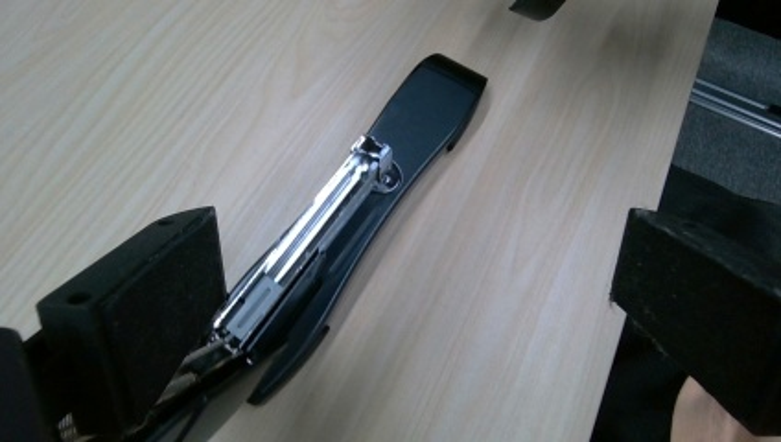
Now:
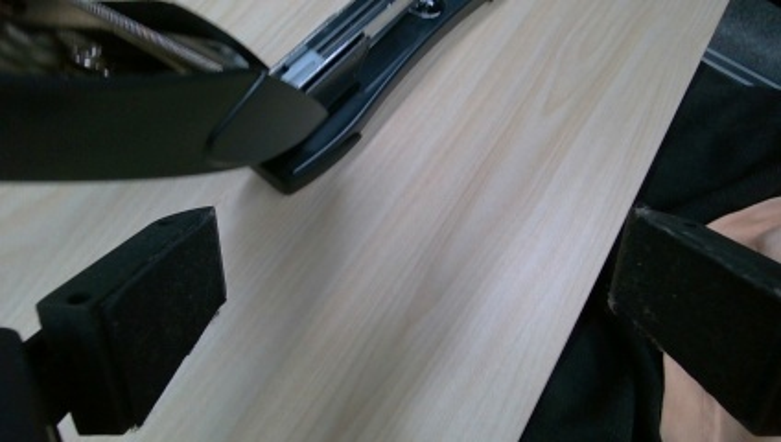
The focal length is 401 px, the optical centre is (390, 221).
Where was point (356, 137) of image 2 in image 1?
[325, 330]
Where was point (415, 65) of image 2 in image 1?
[378, 236]
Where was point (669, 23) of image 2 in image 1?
[628, 151]
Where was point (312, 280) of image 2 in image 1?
out of view
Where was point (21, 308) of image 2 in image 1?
out of view
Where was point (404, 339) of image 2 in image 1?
out of view
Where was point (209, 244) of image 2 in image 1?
on the gripper
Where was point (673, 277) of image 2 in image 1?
on the gripper
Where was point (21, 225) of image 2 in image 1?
out of view
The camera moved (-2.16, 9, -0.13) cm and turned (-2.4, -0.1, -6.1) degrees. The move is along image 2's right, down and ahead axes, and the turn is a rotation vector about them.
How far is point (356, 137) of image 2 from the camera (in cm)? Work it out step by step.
In image 1: (325, 330)
Lens distortion: small
Without the rotation = (325, 330) rotated by (2.4, 0.1, 6.1) degrees = (316, 305)
Disparity in y = 305 − 137 = 168 px
Pixels from centre = 305 − 221 = 84 px
Depth = (focal length × move down − pixels from centre × move ahead) / disparity = (401 × 9 − 84 × (-0.13)) / 168 = (3609 − (-10.92)) / 168 = 3619.92 / 168 = 21.5 cm
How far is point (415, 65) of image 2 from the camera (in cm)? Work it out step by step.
In image 1: (378, 236)
Lens distortion: small
Without the rotation = (378, 236) rotated by (2.4, 0.1, 6.1) degrees = (378, 218)
Disparity in y = 218 − 65 = 153 px
Pixels from centre = 218 − 221 = -3 px
Depth = (focal length × move down − pixels from centre × move ahead) / disparity = (401 × 9 − (-3) × (-0.13)) / 153 = (3609 − 0.39) / 153 = 3608.61 / 153 = 23.6 cm
